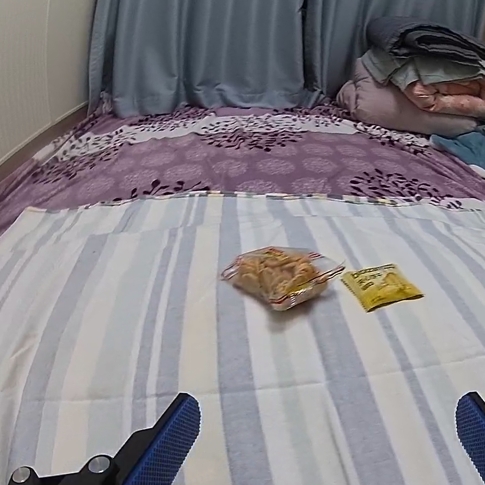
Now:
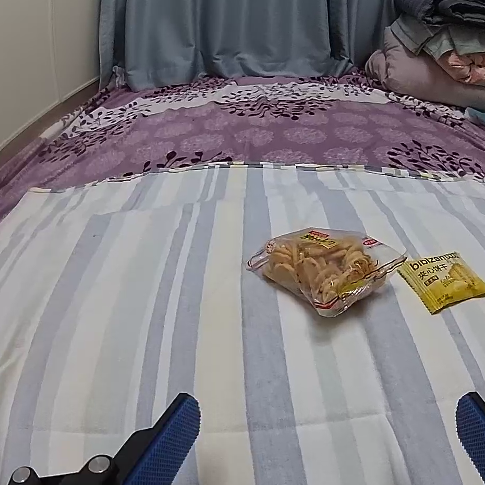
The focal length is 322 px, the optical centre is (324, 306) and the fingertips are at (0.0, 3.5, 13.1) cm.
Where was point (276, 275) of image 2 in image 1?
[243, 283]
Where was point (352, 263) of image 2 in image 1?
[299, 271]
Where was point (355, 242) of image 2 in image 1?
[304, 255]
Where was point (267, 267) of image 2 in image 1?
[236, 277]
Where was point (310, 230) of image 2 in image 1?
[270, 248]
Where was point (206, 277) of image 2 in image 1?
[189, 289]
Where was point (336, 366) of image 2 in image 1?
[287, 349]
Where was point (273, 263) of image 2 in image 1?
[240, 273]
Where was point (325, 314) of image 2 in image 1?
[277, 308]
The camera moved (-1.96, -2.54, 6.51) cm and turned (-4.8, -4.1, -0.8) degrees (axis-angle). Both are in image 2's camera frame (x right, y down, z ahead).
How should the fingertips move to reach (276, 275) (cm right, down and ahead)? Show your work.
In image 1: (243, 283)
Lens distortion: small
With the camera's turn undone = (243, 283) rotated by (4.8, 4.1, 0.8) degrees = (267, 255)
Shift in y = 255 − 275 = -20 px
Pixels from centre = 255 − 306 = -51 px
Depth = (focal length × move down − pixels from centre × move ahead) ÷ shift = (322 × (-2.54) − (-51) × 6.51) ÷ (-20) = (-817.88 − (-332.01)) ÷ (-20) = -485.87 ÷ (-20) = 24.3 cm
Right of the camera = (x − centre x) × depth ÷ focal length = (276 − 324) × 24.3 ÷ 322 = -3.6 cm
Down from the camera = (y − centre y) × depth ÷ focal length = (275 − 306) × 24.3 ÷ 322 = -2.3 cm
From the fingertips = (right, down, depth) − fingertips = (-3.6, -2.3, 24.3) − (0.0, 3.5, 13.1) = (-3.6, -5.8, 11.2) cm
Between the fingers? no
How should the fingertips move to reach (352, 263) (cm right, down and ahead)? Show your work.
In image 1: (299, 271)
Lens distortion: small
With the camera's turn undone = (299, 271) rotated by (4.8, 4.1, 0.8) degrees = (323, 243)
Shift in x = 323 − 352 = -29 px
Pixels from centre = 323 − 324 = -1 px
Depth = (focal length × move right − pixels from centre × move ahead) ÷ shift = (322 × (-1.96) − (-1) × 6.51) ÷ (-29) = (-631.12 − (-6.51)) ÷ (-29) = -624.61 ÷ (-29) = 21.5 cm
Right of the camera = (x − centre x) × depth ÷ focal length = (352 − 324) × 21.5 ÷ 322 = 1.9 cm
Down from the camera = (y − centre y) × depth ÷ focal length = (263 − 306) × 21.5 ÷ 322 = -2.9 cm
From the fingertips = (right, down, depth) − fingertips = (1.9, -2.9, 21.5) − (0.0, 3.5, 13.1) = (1.9, -6.4, 8.4) cm
Between the fingers? no
